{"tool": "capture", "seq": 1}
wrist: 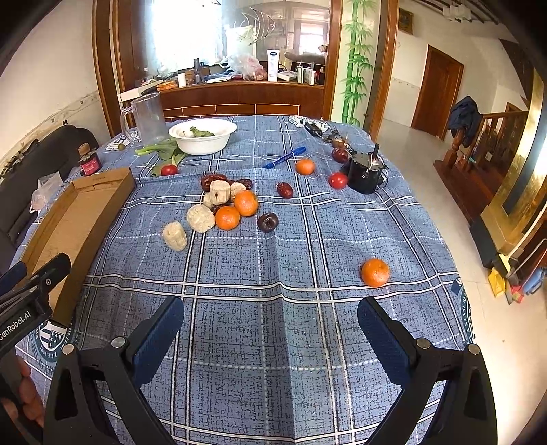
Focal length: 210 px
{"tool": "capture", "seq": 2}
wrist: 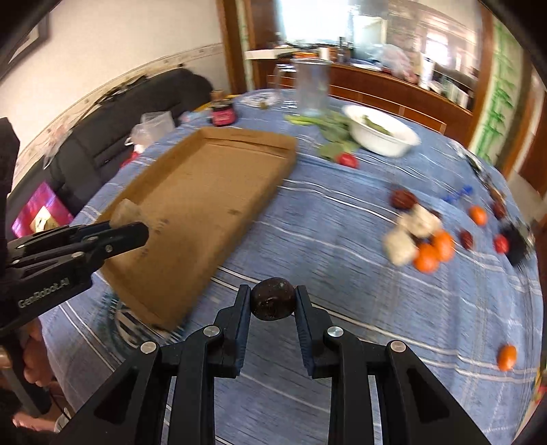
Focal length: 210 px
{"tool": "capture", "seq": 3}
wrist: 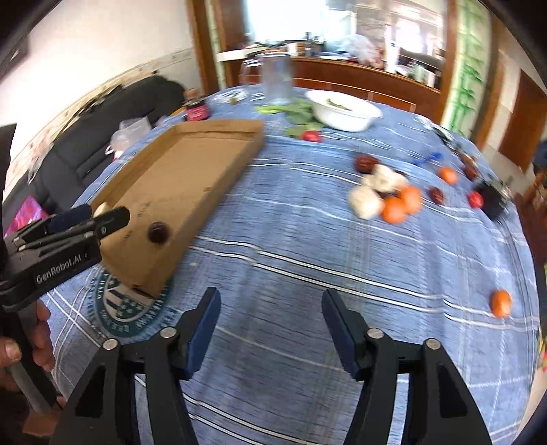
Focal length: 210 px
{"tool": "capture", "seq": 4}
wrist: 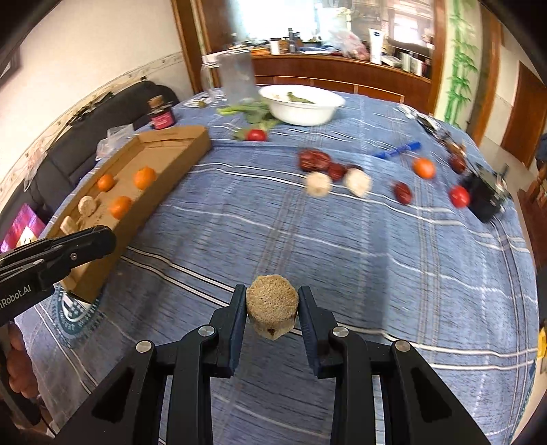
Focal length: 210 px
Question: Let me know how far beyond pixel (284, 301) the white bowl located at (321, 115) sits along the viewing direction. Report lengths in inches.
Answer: 7.7 in

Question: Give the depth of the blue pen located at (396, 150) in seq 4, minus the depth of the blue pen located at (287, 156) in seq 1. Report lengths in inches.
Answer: -5.3 in

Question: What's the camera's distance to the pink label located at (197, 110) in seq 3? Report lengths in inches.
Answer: 16.5 in

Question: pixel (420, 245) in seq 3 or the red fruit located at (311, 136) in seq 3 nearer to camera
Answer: pixel (420, 245) in seq 3

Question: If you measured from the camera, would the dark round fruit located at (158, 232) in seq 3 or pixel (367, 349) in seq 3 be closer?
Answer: pixel (367, 349) in seq 3

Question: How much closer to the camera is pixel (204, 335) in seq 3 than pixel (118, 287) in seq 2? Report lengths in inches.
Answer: 3.6 in

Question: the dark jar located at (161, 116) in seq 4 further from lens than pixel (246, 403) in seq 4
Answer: yes

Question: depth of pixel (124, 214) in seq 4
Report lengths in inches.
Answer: 7.6 in

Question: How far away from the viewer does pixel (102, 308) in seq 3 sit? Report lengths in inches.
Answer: 7.0 in

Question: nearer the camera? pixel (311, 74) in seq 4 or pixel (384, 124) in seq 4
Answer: pixel (384, 124) in seq 4

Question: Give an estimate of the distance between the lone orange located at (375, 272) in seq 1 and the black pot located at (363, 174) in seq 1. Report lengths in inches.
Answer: 6.4 in

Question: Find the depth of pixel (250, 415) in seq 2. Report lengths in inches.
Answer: 5.1 in

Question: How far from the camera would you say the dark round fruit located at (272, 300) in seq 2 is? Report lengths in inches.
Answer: 4.2 in

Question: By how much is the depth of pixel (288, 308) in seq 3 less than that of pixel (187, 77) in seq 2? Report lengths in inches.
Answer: 30.5 in

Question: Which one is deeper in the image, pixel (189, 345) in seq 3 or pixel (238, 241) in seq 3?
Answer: pixel (238, 241) in seq 3

